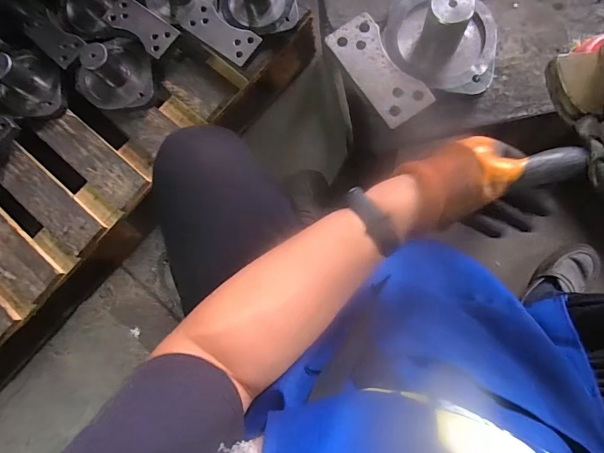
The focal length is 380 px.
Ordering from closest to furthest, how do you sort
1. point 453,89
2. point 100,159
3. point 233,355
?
point 233,355
point 453,89
point 100,159

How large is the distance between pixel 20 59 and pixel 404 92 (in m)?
0.73

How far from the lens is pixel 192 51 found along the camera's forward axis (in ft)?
2.47

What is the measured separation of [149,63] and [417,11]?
49.4 centimetres

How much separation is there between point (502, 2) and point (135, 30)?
611 mm

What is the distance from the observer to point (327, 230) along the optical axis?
283 mm

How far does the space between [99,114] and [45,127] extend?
0.10 m

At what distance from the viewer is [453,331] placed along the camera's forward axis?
369 millimetres

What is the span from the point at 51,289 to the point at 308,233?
2.128 ft

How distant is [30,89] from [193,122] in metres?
0.31

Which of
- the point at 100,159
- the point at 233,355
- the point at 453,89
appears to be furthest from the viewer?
the point at 100,159

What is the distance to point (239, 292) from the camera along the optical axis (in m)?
0.28

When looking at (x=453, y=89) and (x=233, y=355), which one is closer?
(x=233, y=355)

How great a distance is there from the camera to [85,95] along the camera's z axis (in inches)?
28.93

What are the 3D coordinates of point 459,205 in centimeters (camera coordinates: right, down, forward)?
(12.2, -1.6, 28.6)

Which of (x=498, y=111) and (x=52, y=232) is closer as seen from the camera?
(x=498, y=111)

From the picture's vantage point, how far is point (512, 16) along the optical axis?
0.49 metres

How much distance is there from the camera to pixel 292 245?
292 mm

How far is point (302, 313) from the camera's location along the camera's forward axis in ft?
0.92

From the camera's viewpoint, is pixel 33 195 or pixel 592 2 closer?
pixel 592 2

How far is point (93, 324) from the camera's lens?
839 mm

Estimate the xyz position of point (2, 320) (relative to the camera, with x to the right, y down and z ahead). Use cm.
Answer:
(-53.9, 17.1, 70.8)

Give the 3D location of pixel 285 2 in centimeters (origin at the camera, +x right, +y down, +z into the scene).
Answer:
(-2.8, -41.7, 69.7)
